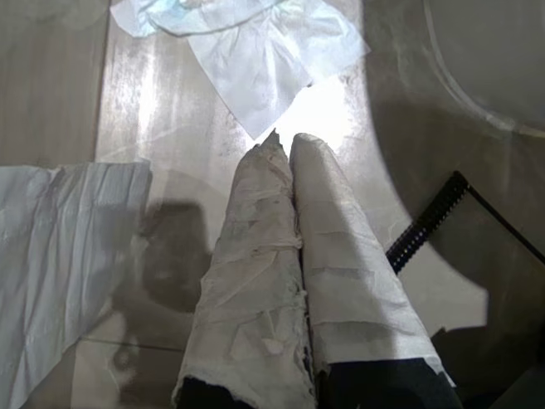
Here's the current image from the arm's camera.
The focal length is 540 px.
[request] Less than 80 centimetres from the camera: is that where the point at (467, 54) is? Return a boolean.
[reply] true
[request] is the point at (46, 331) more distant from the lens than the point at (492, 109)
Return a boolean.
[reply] false
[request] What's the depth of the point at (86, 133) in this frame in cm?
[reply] ~58.2 centimetres
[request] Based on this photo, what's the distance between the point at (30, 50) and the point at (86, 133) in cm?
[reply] ~16.0 centimetres
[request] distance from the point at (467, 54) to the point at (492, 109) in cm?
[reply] ~8.0 centimetres
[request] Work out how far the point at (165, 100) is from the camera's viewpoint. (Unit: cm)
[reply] ~60.4 centimetres
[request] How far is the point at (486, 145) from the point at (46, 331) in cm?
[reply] ~55.6 centimetres
